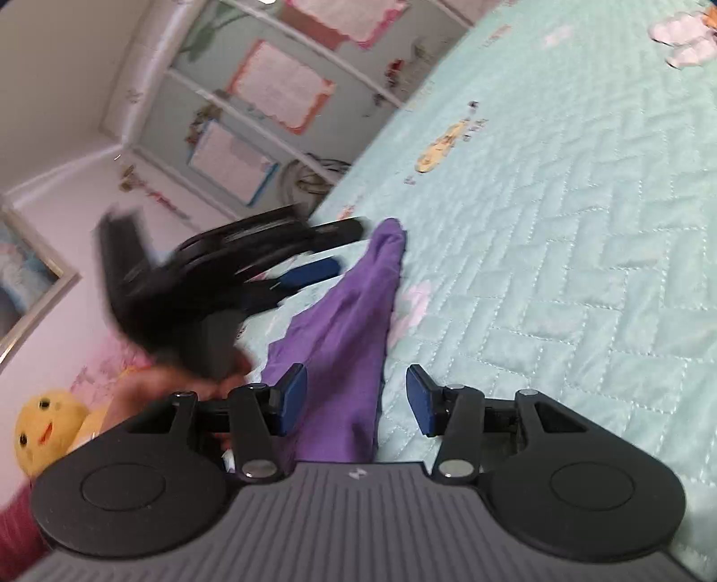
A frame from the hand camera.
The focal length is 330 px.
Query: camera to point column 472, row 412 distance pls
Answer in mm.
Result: 76 mm.
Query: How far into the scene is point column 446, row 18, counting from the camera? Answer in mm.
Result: 1406 mm.
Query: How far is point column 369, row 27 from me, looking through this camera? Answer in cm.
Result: 150.5 cm.
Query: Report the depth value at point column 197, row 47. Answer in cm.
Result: 160.0 cm.
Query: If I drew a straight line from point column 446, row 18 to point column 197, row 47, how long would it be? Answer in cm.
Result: 162.1 cm.
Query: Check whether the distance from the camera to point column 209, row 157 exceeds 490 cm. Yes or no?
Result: No.
